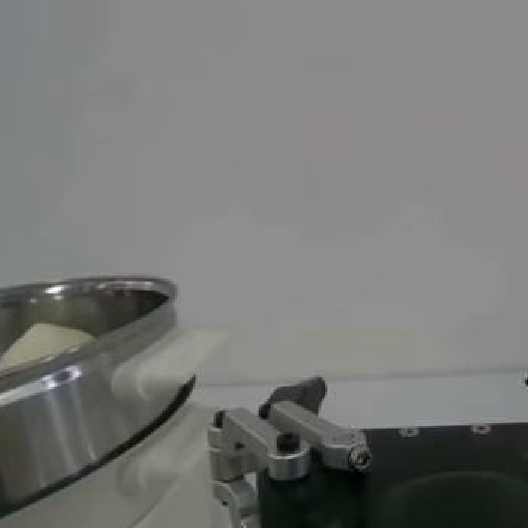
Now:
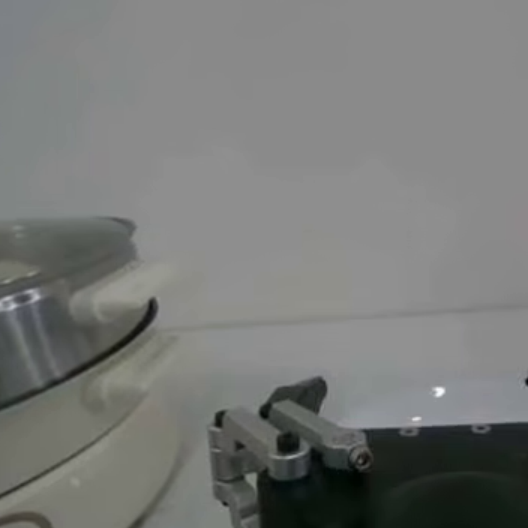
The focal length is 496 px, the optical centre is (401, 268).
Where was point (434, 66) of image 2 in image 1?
[476, 124]
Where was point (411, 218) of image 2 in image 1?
[452, 276]
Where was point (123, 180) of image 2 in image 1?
[161, 237]
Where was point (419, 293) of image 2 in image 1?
[459, 353]
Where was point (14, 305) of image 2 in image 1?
[53, 384]
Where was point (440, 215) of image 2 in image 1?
[481, 273]
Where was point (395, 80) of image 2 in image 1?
[436, 137]
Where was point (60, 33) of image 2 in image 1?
[109, 96]
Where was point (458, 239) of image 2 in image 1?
[500, 297]
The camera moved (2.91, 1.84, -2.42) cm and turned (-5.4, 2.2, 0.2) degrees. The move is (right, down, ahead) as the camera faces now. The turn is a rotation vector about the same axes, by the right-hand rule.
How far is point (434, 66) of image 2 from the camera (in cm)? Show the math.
Match in image 1: (476, 124)
Lens distortion: small
With the camera's turn undone = (476, 124) rotated by (5.4, -2.2, -0.2) degrees = (458, 72)
Disparity in x = 458 - 434 = 24 px
Pixels from centre = 458 - 401 = 57 px
Depth = (focal length * move right - pixels from centre * move ahead) / disparity = (496 * 2.91 - 57 * (-2.42)) / 24 = (1443.36 - (-137.94)) / 24 = 1581.3 / 24 = 65.9 cm
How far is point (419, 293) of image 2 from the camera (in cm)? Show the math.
Match in image 1: (459, 353)
Lens distortion: small
With the camera's turn undone = (459, 353) rotated by (5.4, -2.2, -0.2) degrees = (439, 305)
Disparity in x = 439 - 419 = 20 px
Pixels from centre = 439 - 401 = 38 px
Depth = (focal length * move right - pixels from centre * move ahead) / disparity = (496 * 2.91 - 38 * (-2.42)) / 20 = (1443.36 - (-91.96)) / 20 = 1535.32 / 20 = 76.8 cm
